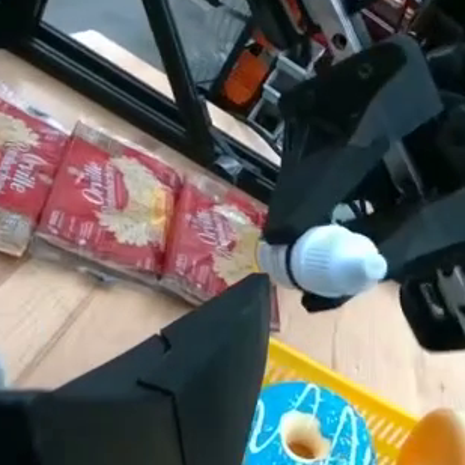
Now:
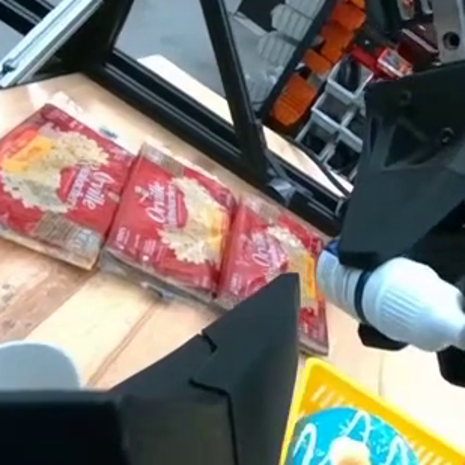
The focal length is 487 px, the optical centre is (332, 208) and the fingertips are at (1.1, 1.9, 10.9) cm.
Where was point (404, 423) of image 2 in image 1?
[354, 393]
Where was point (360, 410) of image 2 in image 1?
[309, 383]
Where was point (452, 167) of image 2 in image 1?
[354, 143]
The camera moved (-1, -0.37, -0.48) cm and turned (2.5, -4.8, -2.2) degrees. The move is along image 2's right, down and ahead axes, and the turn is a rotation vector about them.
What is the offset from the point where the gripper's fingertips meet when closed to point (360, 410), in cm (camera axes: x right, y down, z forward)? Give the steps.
In image 1: (309, 383)
Lens distortion: small
Corrected for the turn = (309, 383) rotated by (-2.5, 4.8, 2.2) degrees = (343, 407)
Parallax in x = 343 - 360 = -17 px
Pixels from centre = 343 - 332 = 11 px
Depth = (focal length * move right - pixels from centre * move ahead) / parallax = (487 * (-1) - 11 * (-0.48)) / (-17) = (-487 - (-5.28)) / (-17) = -481.72 / (-17) = 28.3 cm
Right of the camera = (x - centre x) * depth / focal length = (360 - 332) * 28.3 / 487 = 1.6 cm
Down from the camera = (y - centre y) * depth / focal length = (410 - 208) * 28.3 / 487 = 11.7 cm
Offset = (right, down, depth) - fingertips = (1.6, 11.7, 28.3) - (1.1, 1.9, 10.9) = (0.5, 9.8, 17.4) cm
Between the fingers? no
